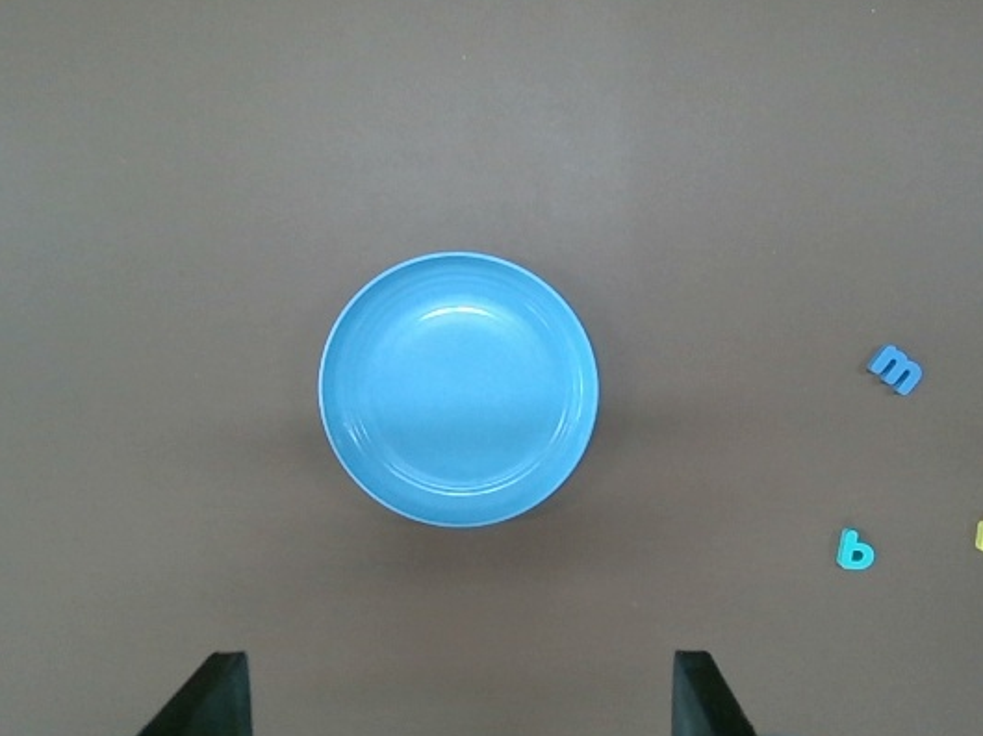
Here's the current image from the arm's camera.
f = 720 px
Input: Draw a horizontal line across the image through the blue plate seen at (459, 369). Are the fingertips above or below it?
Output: below
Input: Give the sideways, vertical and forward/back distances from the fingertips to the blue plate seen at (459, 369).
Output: 0.026 m to the left; 0.049 m up; 0.368 m forward
